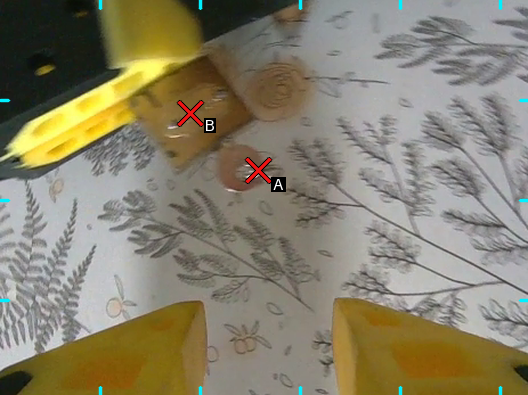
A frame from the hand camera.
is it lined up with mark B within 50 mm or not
Yes.

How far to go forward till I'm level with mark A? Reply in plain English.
The gripper's remaining advance to be level with mark A is 89 mm.

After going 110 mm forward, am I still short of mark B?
No.

